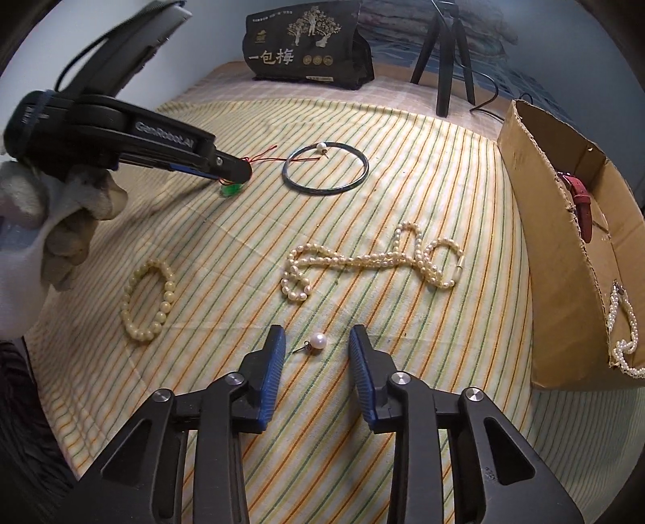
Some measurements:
<question>Locate a pearl earring with one point.</question>
<answer><316, 340></answer>
